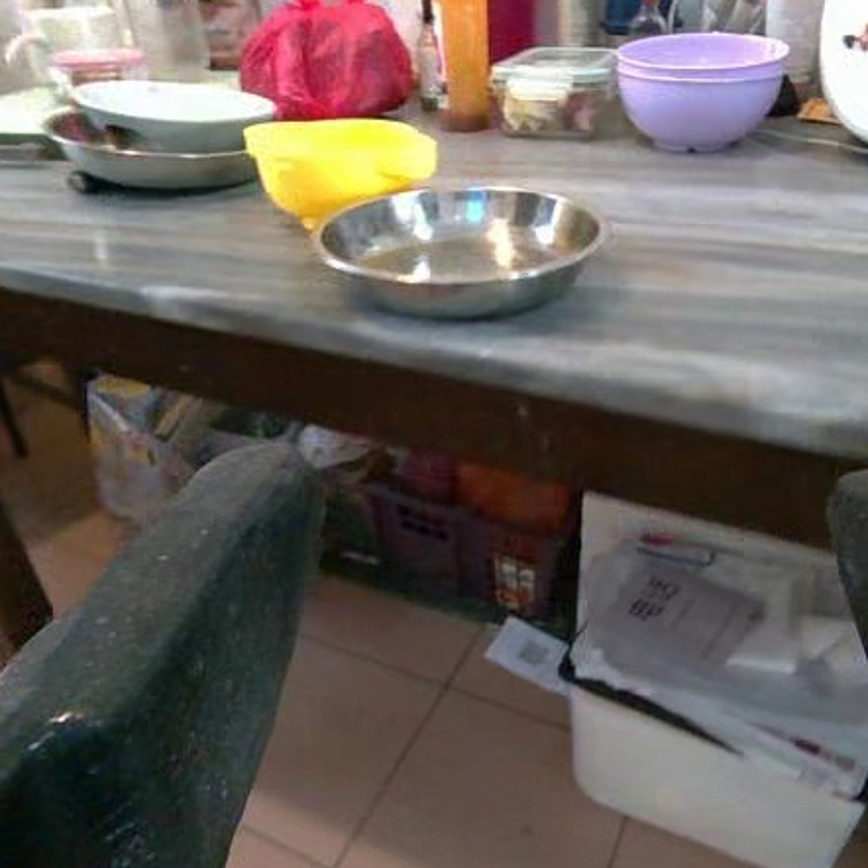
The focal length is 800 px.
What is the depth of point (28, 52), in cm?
82.1
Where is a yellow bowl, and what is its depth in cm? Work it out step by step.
Location: (321, 167)
Edges: (259, 176), (434, 169)
Span in the image = √((434 - 259)² + (176 - 169)²) = 175 px
Physical span ≈ 11.3 cm
Depth = focal length · physical span / span in the image = 800 · 11.3 / 175 = 51.7 cm
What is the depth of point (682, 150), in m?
0.69
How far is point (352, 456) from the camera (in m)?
1.20
